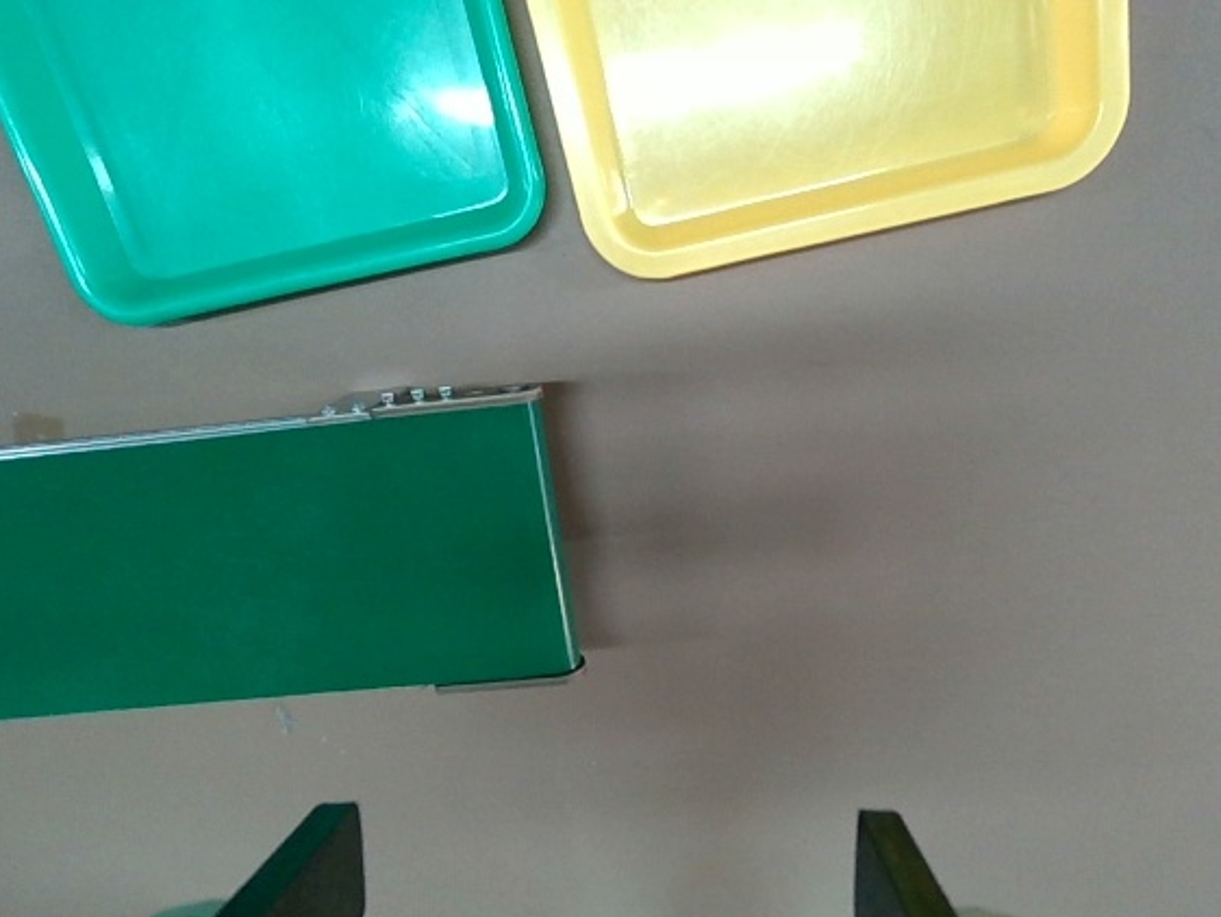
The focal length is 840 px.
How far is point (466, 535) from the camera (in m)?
0.431
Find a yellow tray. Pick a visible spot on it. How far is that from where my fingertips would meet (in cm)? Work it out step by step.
Where the fingertips would meet: pixel (616, 831), depth ≈ 16.4 cm
Yellow tray: pixel (737, 129), depth ≈ 42.2 cm
Forward = object depth - fingertip depth = 42.2 - 16.4 = 25.8 cm
Right of the fingertips ≈ 4.4 cm
Down from the fingertips ≈ -25.9 cm
Distance = sqrt(forward^2 + right^2 + down^2) = sqrt(25.8^2 + 4.4^2 + (-25.9)^2) = 36.8 cm
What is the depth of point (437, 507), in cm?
42.5
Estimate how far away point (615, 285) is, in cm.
45.2
